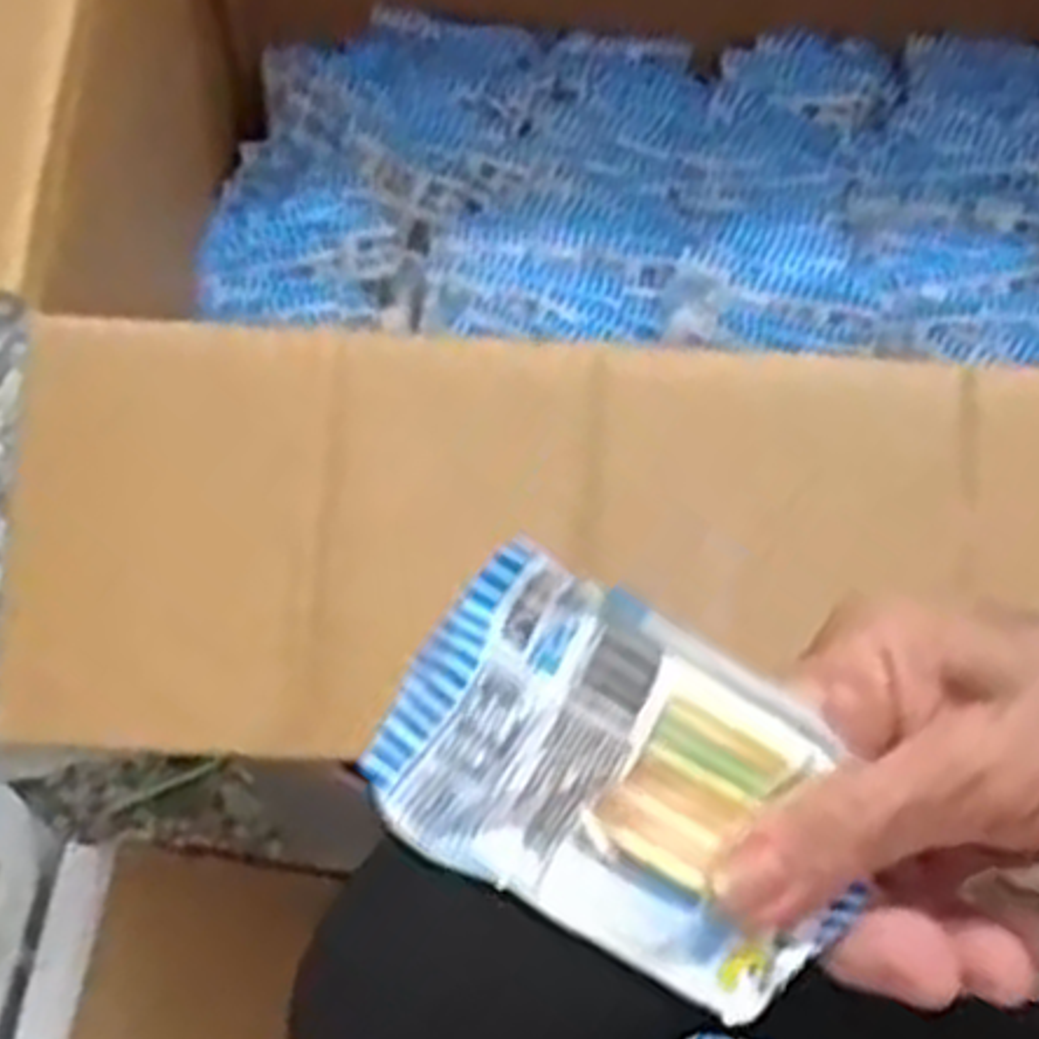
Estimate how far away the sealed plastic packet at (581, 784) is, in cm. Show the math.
Endpoints: (412, 659), (862, 908)
Physical size ≈ 10.0 cm
Size in the image = √((862 - 412)² + (908 - 659)²) = 514 px
Focal length ≈ 1750 px
Depth = focal length × physical size / size in the image = 1750 × 10.0 / 514 = 34.0 cm
